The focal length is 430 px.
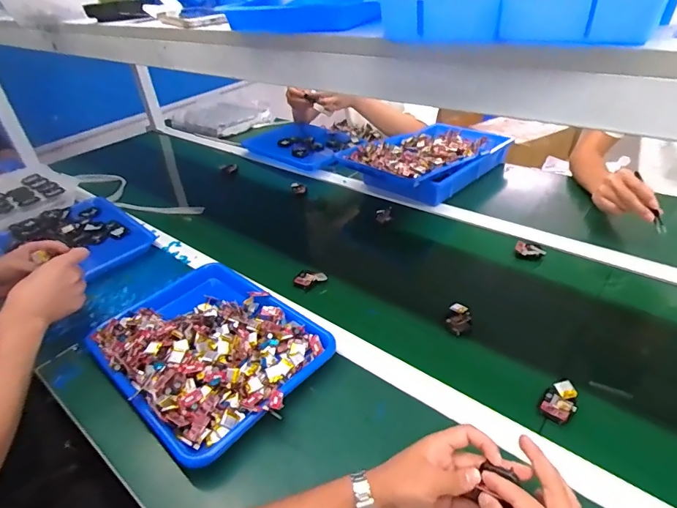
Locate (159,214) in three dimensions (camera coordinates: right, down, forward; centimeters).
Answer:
(-43.2, -9.6, 102.5)

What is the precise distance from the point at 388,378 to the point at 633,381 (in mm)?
870

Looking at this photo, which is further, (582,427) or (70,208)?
(582,427)

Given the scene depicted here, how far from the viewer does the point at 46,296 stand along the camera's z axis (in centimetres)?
57.7

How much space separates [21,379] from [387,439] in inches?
19.14

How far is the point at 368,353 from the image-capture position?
2.032 feet

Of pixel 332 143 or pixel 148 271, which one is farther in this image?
pixel 332 143

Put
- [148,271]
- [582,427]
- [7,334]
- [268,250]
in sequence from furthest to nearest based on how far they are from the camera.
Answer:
[582,427] > [268,250] > [148,271] > [7,334]

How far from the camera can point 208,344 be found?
1.970ft

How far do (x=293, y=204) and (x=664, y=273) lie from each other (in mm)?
725

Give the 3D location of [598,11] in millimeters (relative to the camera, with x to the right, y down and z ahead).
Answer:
(168, -156, 275)

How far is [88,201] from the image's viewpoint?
102.8 cm

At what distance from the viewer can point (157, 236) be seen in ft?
3.042

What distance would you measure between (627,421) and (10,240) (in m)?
1.531

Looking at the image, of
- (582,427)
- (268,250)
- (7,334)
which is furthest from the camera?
(582,427)

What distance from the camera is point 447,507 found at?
426mm

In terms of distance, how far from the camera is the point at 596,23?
10.99 inches

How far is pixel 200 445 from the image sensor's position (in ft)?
1.663

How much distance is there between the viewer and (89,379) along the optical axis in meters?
0.664

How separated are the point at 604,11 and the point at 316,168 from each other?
86.8 cm

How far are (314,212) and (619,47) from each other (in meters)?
1.083

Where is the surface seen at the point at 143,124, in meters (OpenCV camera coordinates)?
(-0.858, -0.568, 1.874)

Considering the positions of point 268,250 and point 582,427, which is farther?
point 582,427
